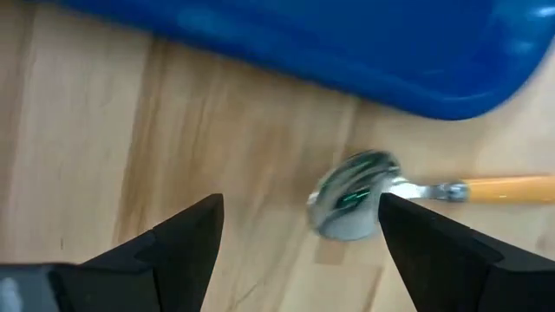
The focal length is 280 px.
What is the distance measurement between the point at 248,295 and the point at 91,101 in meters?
0.098

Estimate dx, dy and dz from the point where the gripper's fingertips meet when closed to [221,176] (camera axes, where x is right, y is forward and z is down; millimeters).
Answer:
(-33, 0, -12)

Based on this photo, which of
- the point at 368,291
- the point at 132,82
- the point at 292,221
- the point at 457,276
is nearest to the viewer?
the point at 457,276

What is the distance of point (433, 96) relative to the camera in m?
0.111

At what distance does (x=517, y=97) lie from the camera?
0.159 metres

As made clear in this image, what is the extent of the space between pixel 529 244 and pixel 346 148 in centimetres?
16.4

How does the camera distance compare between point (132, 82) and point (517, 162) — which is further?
point (517, 162)

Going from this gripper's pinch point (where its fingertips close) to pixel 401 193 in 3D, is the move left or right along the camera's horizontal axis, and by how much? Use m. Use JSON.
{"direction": "right", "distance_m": 0.049}

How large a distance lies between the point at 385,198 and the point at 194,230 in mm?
68

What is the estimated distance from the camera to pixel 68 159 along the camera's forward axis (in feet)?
0.301

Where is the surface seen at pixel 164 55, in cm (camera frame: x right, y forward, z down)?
(-4.0, 9.6, -3.6)

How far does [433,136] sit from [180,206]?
125mm

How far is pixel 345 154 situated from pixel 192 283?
8.3 cm

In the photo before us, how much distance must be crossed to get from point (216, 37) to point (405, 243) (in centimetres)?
8.5

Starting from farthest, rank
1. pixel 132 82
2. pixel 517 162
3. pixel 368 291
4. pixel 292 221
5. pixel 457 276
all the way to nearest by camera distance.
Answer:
pixel 517 162
pixel 368 291
pixel 292 221
pixel 132 82
pixel 457 276

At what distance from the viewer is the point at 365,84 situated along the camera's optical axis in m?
0.100

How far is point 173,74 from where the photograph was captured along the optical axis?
0.323 ft

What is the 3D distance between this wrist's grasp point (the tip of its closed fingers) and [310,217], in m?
0.017

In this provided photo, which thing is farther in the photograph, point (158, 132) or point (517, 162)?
point (517, 162)

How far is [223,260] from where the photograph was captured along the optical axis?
117 mm

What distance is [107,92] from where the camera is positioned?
9.2 centimetres

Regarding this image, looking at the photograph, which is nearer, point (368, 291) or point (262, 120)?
point (262, 120)

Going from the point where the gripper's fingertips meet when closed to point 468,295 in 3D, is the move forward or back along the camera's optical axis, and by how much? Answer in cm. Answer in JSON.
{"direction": "back", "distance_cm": 4.6}

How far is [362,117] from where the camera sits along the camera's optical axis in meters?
0.127

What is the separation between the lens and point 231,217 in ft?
0.376

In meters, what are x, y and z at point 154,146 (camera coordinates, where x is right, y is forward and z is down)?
(-0.045, 0.100, -0.004)

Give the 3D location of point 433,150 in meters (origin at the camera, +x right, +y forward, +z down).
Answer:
(0.080, 0.145, -0.004)
